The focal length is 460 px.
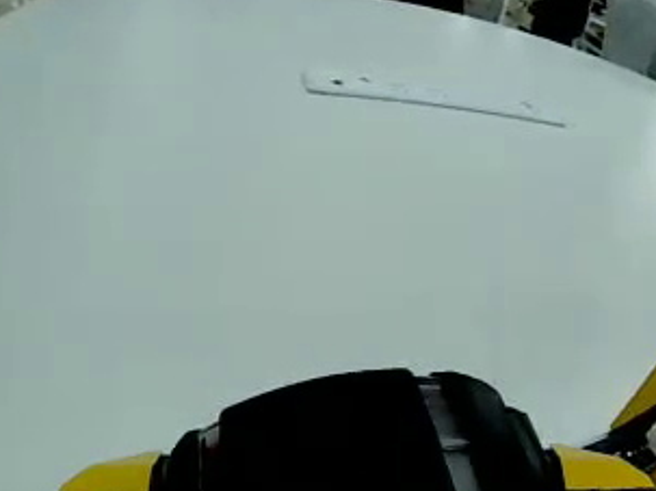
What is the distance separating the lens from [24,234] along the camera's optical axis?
0.643ft

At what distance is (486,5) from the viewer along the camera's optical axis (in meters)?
3.003

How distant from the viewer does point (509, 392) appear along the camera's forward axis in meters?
0.175

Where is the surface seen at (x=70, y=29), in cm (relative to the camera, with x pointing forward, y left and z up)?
(45.5, 32.3, 25.8)

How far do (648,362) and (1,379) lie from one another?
302 millimetres

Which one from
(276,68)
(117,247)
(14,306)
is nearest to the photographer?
(14,306)

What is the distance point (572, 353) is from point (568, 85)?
601 millimetres

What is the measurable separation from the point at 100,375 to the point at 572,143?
45.8 cm

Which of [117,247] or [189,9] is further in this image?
[189,9]

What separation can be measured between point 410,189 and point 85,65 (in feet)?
1.051

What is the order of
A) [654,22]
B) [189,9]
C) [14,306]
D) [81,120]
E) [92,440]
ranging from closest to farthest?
[92,440] → [14,306] → [81,120] → [189,9] → [654,22]

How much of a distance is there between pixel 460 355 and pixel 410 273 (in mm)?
52

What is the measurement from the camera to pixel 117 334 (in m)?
0.167

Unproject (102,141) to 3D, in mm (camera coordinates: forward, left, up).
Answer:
(271, 149, 66)

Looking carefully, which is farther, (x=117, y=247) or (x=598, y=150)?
(x=598, y=150)

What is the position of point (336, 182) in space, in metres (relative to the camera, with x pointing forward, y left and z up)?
(0.276, -0.005, 0.038)

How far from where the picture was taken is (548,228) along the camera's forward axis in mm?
281

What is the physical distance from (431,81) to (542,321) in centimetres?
34.0

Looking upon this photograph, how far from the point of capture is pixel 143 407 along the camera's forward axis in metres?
0.147

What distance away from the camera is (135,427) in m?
0.140

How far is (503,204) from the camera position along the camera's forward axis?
29.2 cm

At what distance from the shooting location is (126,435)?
137 mm
